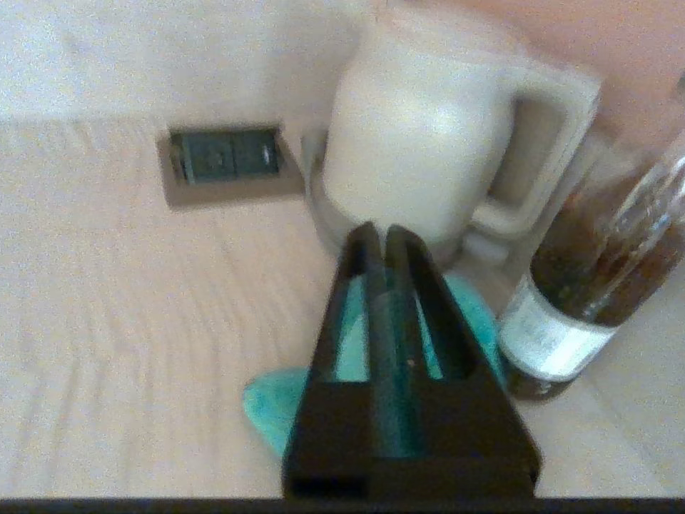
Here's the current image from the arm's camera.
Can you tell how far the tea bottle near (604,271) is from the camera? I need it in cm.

22.9

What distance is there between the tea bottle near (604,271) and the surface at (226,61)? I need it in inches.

17.7

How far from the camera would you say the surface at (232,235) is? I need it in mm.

406

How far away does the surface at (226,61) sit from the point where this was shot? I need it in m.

0.515

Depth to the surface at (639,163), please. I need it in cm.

20.3

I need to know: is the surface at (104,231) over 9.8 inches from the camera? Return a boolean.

True

